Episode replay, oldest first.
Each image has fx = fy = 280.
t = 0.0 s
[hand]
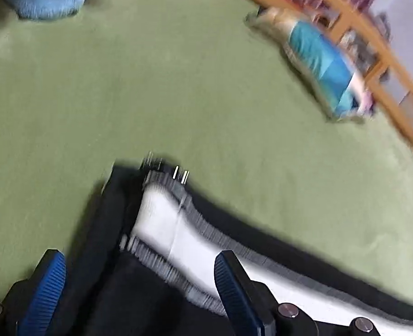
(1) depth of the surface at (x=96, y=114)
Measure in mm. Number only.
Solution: 210
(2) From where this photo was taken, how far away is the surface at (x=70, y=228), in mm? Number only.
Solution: 146
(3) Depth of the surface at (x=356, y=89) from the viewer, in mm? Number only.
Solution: 584
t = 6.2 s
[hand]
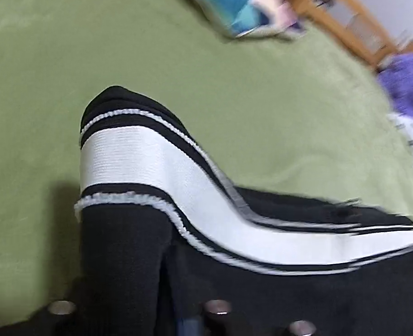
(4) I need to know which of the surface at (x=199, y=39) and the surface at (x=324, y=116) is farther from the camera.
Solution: surface at (x=324, y=116)
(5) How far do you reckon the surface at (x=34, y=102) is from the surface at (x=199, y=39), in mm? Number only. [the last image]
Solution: 292
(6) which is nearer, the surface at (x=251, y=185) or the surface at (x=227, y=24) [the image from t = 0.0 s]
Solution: surface at (x=251, y=185)
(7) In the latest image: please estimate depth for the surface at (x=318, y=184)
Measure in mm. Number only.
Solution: 349
